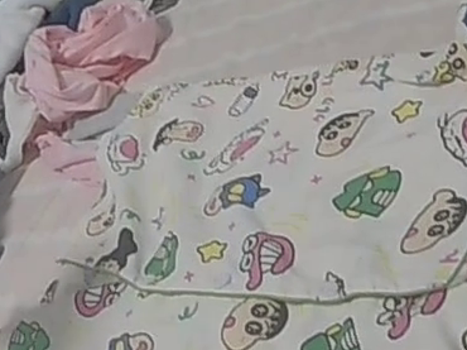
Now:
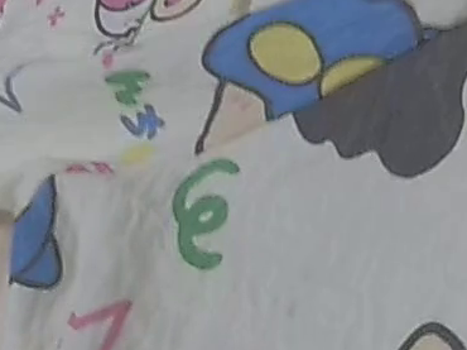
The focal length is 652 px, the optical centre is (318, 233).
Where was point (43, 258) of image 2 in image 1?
out of view
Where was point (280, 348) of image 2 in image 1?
out of view
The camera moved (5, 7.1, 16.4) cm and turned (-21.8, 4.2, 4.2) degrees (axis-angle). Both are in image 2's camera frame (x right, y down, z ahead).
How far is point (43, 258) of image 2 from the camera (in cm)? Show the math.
In image 1: out of view, so can't triangulate
Depth by eye ~ 13.2 cm
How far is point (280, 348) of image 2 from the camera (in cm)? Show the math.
In image 1: out of view, so can't triangulate
Depth by eye ~ 11.0 cm
